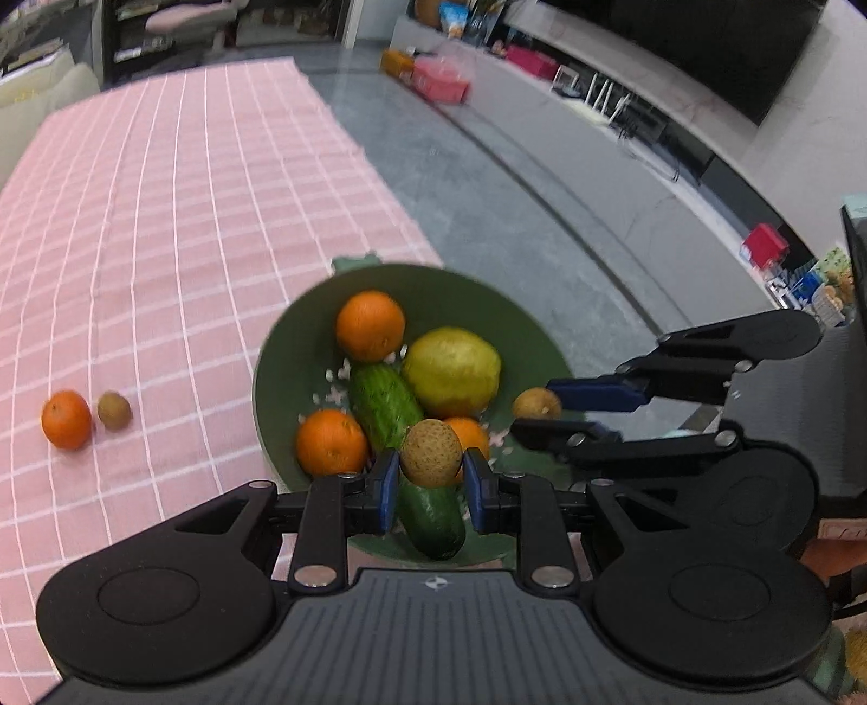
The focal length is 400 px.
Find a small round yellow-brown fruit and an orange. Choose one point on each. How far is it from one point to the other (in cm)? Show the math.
Small round yellow-brown fruit: at (432, 451), depth ≈ 14.6 cm
Orange: at (371, 321), depth ≈ 25.2 cm
Offset in the image plane ≈ 7.0 cm
Depth offset = 25.2 − 14.6 = 10.6 cm
Straight-line distance = √(offset in the image plane² + depth offset²) = √(7.0² + 10.6²) = 12.7 cm
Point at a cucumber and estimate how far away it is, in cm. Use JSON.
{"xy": [383, 402], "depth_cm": 24.5}
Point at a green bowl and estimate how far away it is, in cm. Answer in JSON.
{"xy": [299, 348], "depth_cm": 24.4}
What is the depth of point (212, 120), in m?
0.475
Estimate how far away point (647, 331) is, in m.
1.092
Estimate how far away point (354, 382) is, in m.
0.269
